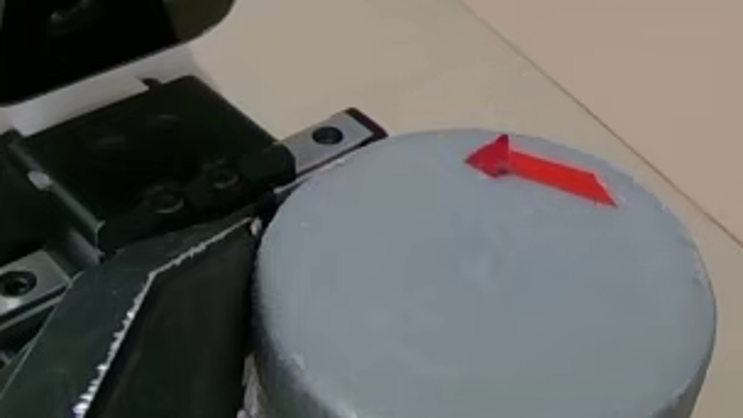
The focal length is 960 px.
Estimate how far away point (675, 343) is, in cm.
9.1
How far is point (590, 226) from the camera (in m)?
0.11
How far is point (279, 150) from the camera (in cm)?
16.6
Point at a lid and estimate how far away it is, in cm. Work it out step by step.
Location: (485, 333)
Edge pixels: (257, 334), (714, 311)
Span in the image = sqrt((714 - 257)^2 + (334 - 311)^2) = 458 px
True span ≈ 4.5 cm
Depth = focal length * true span / span in the image = 960 * 4.5 / 458 = 9.4 cm
